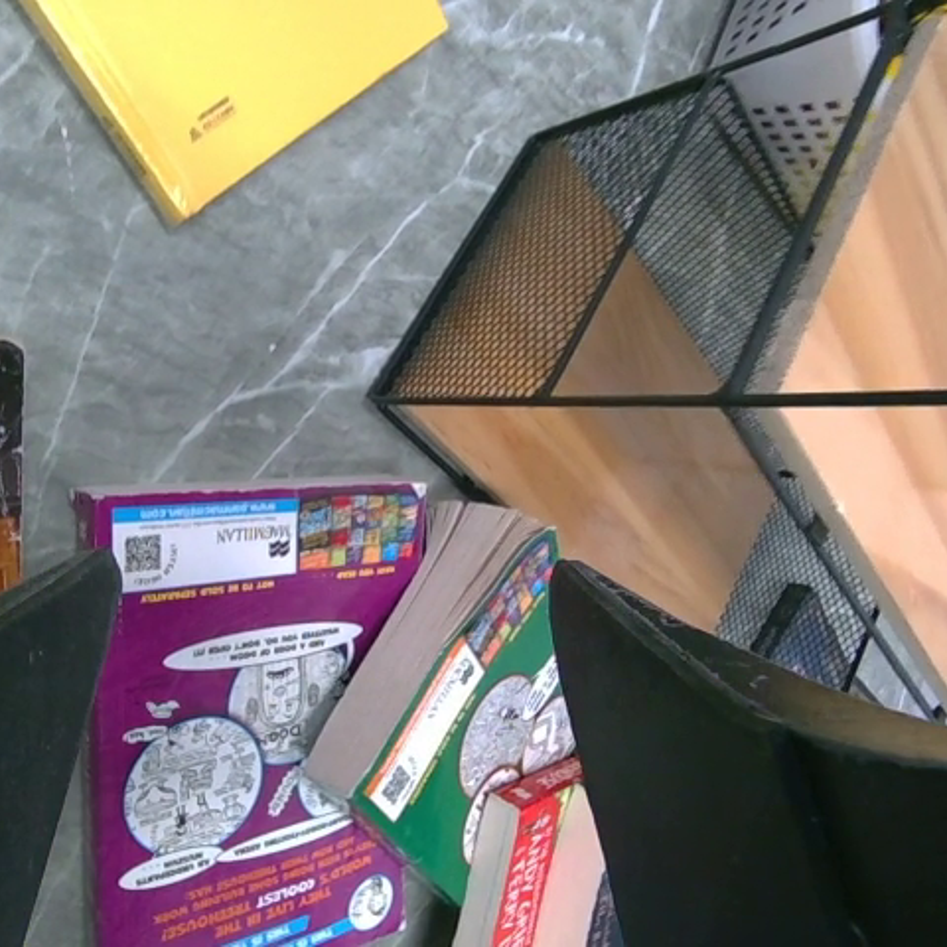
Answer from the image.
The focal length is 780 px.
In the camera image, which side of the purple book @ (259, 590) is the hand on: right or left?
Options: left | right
right
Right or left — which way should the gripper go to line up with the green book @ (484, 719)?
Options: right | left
right
